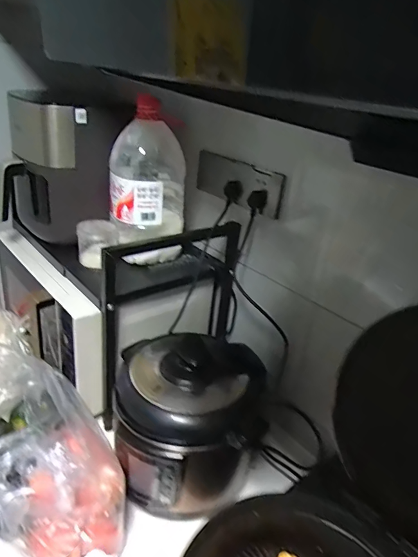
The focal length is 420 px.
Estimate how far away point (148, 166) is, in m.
0.830
